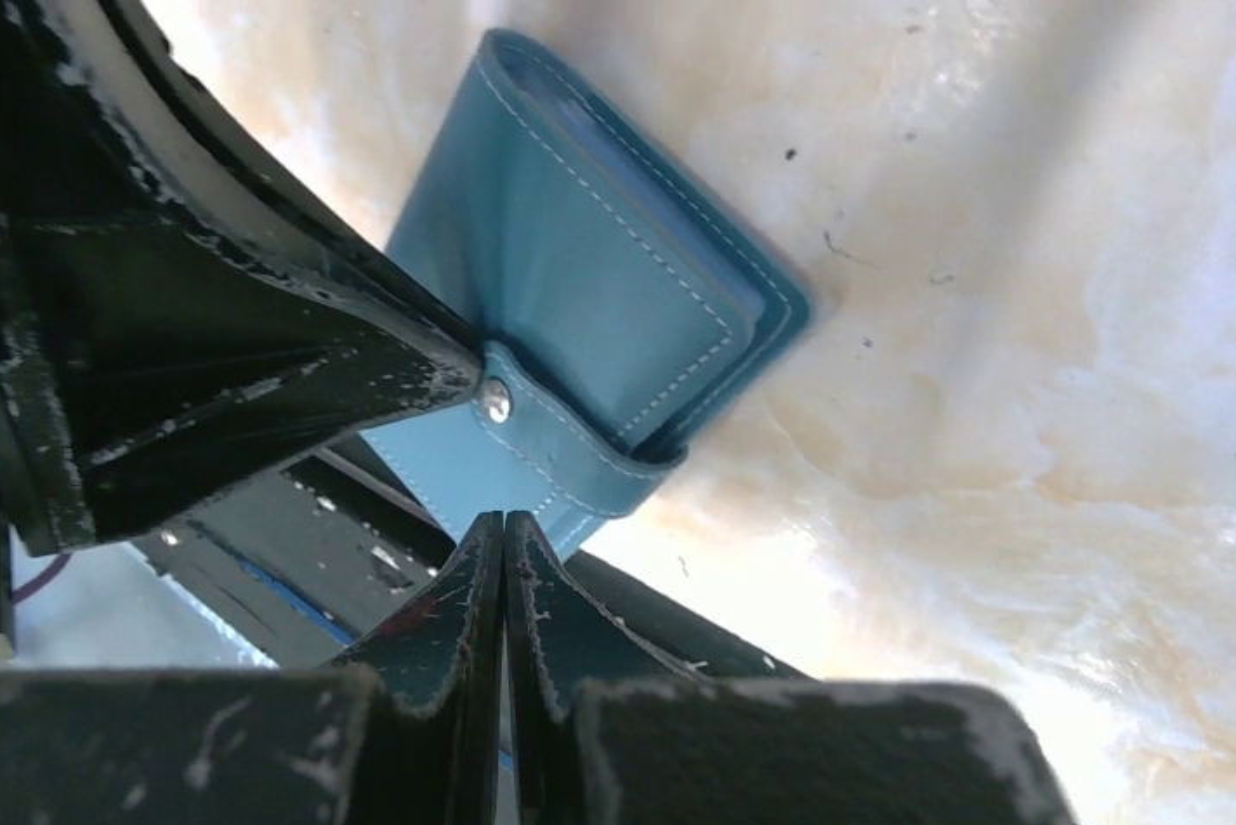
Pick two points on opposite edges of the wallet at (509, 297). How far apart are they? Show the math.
Actual size: about 7.9 cm
Endpoints: (406, 202), (682, 458)
Size in pixels = sqrt((682 - 406)^2 + (458 - 202)^2) = 376 px
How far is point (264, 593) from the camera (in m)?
0.311
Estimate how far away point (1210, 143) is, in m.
0.094
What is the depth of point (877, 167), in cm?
11.7
